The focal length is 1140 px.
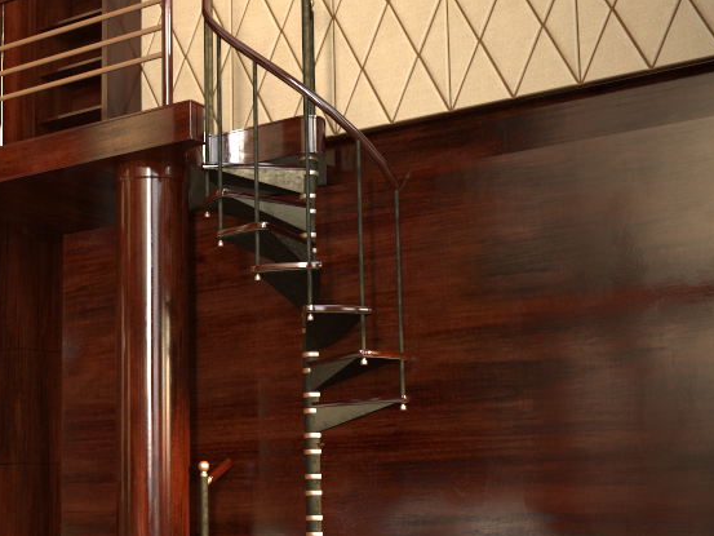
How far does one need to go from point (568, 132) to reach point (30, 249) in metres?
2.96

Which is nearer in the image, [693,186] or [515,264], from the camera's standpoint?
[693,186]

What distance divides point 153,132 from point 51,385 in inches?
81.6

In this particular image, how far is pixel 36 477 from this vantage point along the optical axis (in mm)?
5997

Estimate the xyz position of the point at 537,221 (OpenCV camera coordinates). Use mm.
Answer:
(674, -172, 4311)

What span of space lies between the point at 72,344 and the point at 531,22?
8.41 ft

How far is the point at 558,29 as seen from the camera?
501cm

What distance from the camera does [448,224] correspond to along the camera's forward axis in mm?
4499

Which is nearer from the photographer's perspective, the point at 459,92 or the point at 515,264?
the point at 515,264

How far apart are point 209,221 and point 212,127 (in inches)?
16.4

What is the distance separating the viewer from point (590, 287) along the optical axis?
4.16m

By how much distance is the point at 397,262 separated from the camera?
4.57 metres

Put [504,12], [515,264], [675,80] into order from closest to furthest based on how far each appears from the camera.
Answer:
1. [515,264]
2. [675,80]
3. [504,12]

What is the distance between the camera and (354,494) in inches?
178

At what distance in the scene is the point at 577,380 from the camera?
413cm

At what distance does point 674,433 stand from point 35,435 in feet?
11.6

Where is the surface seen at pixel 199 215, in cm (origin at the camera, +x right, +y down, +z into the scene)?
(-71, -24, 514)

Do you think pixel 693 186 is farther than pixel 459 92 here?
No

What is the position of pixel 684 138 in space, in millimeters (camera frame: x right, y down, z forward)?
(1151, -450, 4083)

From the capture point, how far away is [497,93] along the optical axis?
5.11 metres

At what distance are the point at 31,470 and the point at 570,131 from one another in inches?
128

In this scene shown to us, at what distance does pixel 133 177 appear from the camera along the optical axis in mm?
4844

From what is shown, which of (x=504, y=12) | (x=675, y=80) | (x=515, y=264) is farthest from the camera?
(x=504, y=12)
